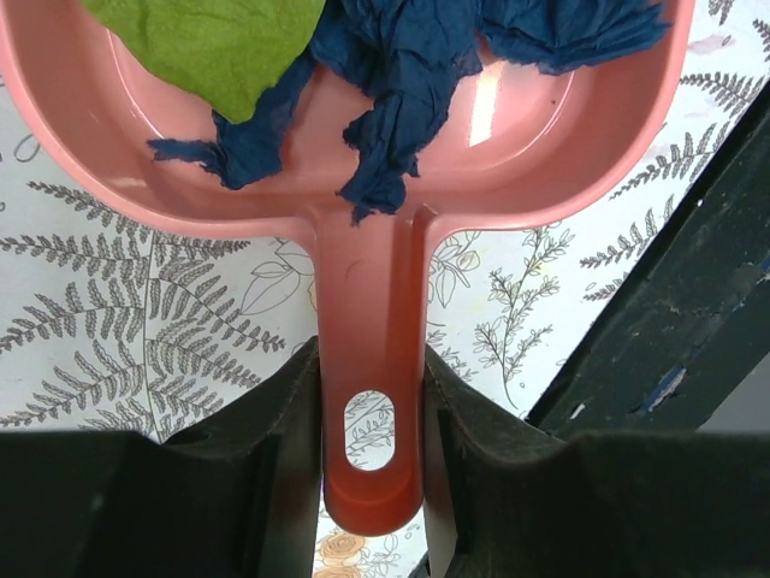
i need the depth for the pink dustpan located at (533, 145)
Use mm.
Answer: 131 mm
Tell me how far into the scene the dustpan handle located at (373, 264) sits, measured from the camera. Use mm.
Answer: 107 mm
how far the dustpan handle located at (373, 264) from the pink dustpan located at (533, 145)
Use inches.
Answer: 2.4 in
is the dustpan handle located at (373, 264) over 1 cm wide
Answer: Yes
